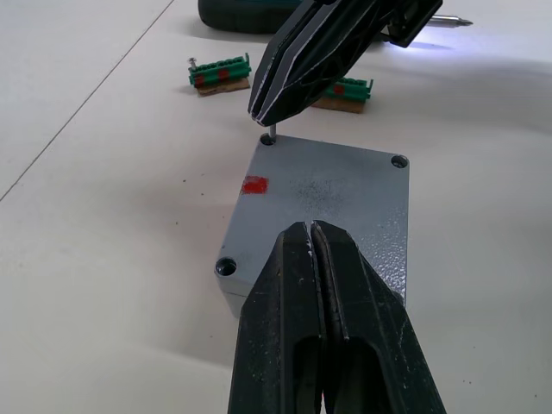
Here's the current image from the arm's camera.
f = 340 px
**Does the point at (237, 83) or the lid @ (323, 194) sit farther from the camera?**
the point at (237, 83)

**I need to know which of the screw @ (272, 133) and the point at (204, 89) is farther from the camera.**
the point at (204, 89)

**Please determine whether the point at (393, 162) is closer to the camera than the point at (105, 260). Answer yes or no.**
yes

**What's the z-distance of the point at (6, 203) from the camera, in mm? A rough figure will do. Write numbers in words.**
one hundred ninety-six millimetres

**How far into the scene is the point at (290, 69), counting from the camera, in mm? A rough figure will do. Write numbers in words.**
one hundred twenty-seven millimetres

**Compute the depth of the point at (376, 229) in camera coordinates. [mm] A rough figure will do. Write numbers in words.**
one hundred twenty-seven millimetres

**Can you measure the point at (237, 83) to the screw @ (272, 133), in mm? A rough figure will do. Write numbers in words.**
one hundred twenty-four millimetres

